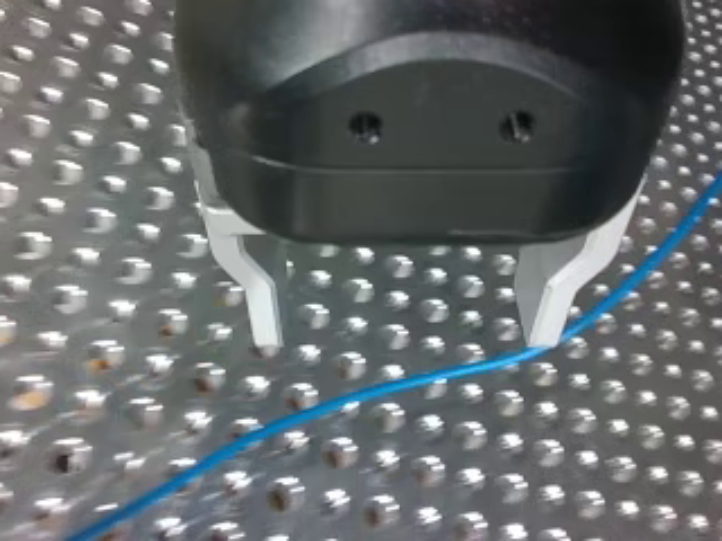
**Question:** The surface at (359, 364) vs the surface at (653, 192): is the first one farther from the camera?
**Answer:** no

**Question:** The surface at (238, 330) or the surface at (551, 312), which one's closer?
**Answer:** the surface at (551, 312)

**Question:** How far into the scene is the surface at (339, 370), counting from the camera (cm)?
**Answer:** about 21.2 cm

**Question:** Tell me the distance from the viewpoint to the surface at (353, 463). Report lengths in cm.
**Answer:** about 19.7 cm

